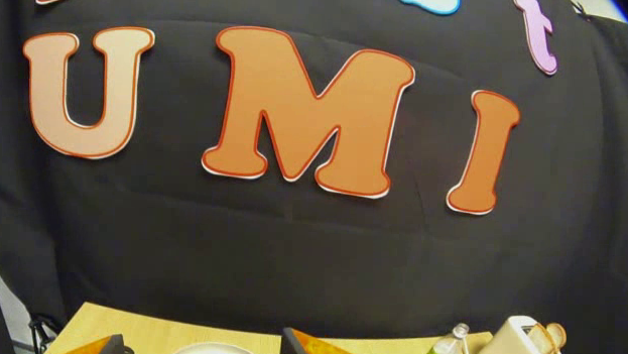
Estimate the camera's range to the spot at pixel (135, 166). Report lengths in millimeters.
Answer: Roughly 564 mm from the viewpoint.
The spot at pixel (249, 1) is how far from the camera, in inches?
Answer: Around 20.2 in.
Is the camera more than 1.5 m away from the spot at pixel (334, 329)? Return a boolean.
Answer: False
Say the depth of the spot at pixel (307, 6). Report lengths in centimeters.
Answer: It's roughly 53.3 cm from the lens.
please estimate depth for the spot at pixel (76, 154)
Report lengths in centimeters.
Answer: It's about 53.8 cm away.
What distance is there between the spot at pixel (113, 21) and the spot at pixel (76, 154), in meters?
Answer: roughly 0.336 m
